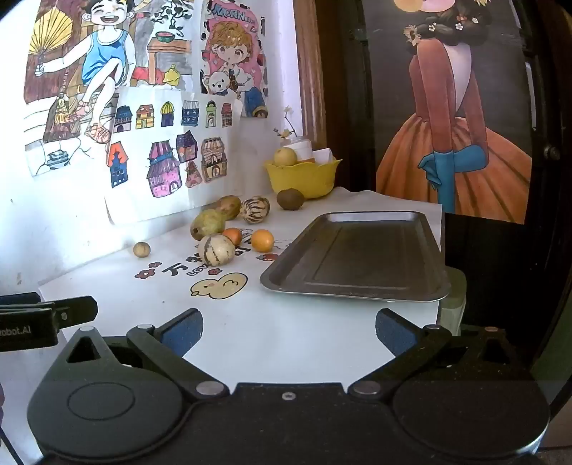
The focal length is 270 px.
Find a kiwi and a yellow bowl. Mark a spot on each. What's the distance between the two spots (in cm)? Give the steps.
Kiwi: pixel (290, 199), depth ≈ 58.7 cm
Yellow bowl: pixel (304, 177), depth ≈ 62.7 cm
Difference in the image plane ≈ 6.8 cm
Depth difference = 62.7 - 58.7 = 4.0 cm
Total distance = sqrt(difference in the image plane^2 + depth difference^2) = sqrt(6.8^2 + 4.0^2) = 7.9 cm
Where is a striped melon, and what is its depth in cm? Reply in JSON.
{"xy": [216, 249], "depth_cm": 33.9}
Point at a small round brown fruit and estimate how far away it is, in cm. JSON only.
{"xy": [141, 249], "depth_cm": 38.3}
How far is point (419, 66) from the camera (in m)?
0.672
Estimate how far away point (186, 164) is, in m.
0.507
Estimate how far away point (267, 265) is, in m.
0.349
